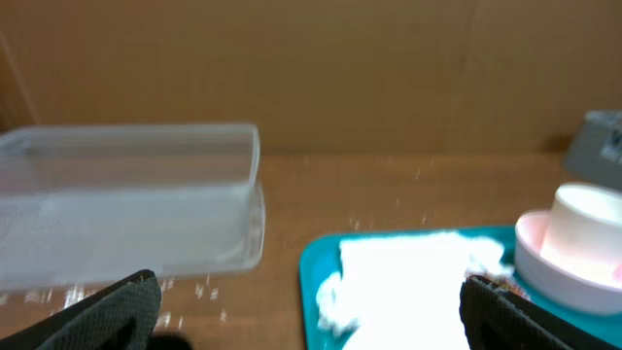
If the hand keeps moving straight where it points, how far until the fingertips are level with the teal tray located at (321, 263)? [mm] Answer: 205 millimetres in the pointing direction.
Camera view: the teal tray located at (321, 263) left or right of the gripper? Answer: Right, judging by the image.
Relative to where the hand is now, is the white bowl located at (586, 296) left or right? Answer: right
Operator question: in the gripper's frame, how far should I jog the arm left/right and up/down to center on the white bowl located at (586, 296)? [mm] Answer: It's 252 millimetres to the right and 152 millimetres down in the gripper's frame.
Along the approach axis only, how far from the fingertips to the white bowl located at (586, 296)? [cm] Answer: 13.9 centimetres in the pointing direction.
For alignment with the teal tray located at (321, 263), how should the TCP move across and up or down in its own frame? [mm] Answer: The alignment correction needed for the teal tray located at (321, 263) in the tool frame is 11 millimetres to the right and 173 millimetres down.
